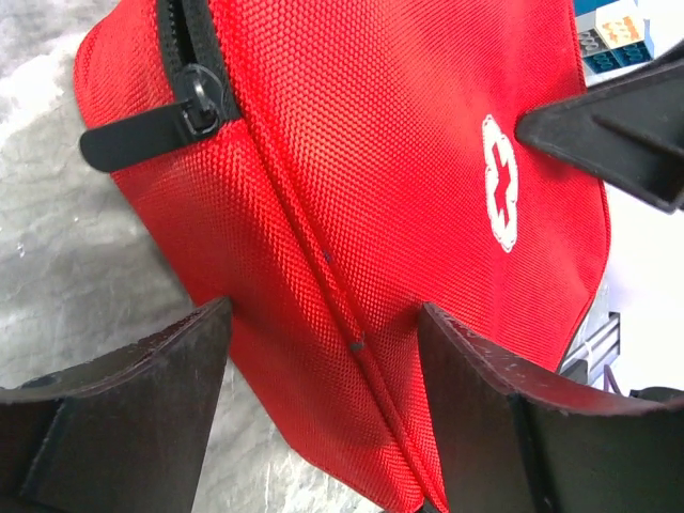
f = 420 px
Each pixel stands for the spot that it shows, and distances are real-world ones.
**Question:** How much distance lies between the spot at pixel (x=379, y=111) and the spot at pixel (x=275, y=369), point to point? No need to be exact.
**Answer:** Roughly 10 cm.

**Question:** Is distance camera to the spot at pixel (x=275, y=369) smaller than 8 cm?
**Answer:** No.

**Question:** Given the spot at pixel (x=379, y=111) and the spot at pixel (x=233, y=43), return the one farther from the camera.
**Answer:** The spot at pixel (x=379, y=111).

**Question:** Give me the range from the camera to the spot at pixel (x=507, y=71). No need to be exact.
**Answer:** Roughly 19 cm.

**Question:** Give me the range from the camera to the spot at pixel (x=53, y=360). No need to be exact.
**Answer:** Roughly 15 cm.

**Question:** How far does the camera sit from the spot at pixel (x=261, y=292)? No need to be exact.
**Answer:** Roughly 13 cm.

